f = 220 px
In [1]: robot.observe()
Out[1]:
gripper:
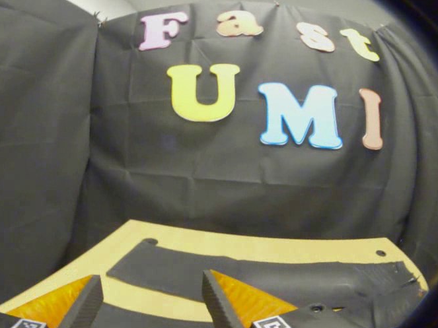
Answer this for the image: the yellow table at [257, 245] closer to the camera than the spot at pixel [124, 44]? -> yes
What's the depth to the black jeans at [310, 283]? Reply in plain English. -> Roughly 41.9cm.
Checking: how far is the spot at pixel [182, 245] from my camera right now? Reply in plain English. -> Around 65.9cm.
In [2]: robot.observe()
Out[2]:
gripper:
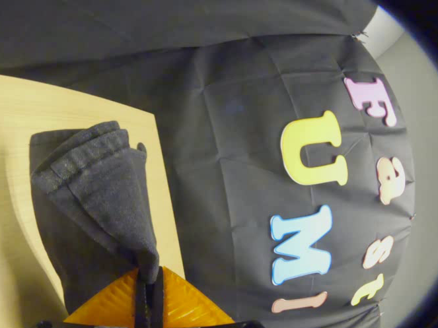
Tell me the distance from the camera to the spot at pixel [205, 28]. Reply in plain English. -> I'd say 90.1cm.
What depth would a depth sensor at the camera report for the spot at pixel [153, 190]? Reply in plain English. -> About 70.0cm.
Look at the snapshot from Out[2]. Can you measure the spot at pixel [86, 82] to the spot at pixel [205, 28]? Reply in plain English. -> Around 85.0cm, point to point.
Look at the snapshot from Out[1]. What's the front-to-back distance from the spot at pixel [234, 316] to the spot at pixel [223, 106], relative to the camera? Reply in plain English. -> by 89.8cm
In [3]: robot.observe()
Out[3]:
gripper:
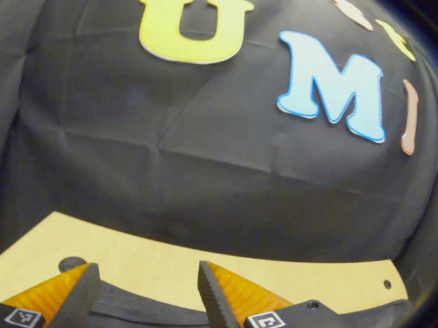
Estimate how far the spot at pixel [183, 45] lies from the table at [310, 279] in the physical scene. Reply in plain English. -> Roughly 79.4cm.
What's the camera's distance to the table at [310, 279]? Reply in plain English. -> The table at [310, 279] sits about 43.4cm away.
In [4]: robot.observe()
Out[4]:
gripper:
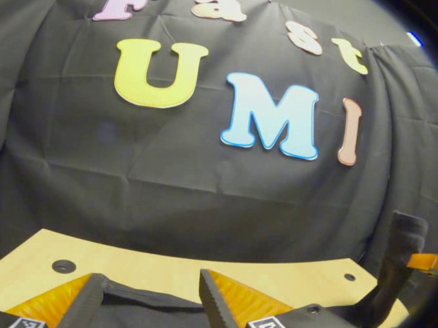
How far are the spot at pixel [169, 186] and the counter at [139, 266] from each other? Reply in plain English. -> That's roughly 33.2cm.
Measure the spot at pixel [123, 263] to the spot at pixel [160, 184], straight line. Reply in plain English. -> approx 33.7cm
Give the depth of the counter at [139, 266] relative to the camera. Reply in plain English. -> 46.6cm from the camera.
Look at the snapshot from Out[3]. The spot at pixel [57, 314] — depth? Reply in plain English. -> About 4.9cm.
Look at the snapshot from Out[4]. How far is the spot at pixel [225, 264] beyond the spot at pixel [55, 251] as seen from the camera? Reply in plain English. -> Something like 19.3cm.
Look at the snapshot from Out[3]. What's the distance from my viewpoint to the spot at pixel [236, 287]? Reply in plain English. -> 10.6cm.
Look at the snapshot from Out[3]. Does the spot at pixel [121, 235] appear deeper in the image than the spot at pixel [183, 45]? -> no
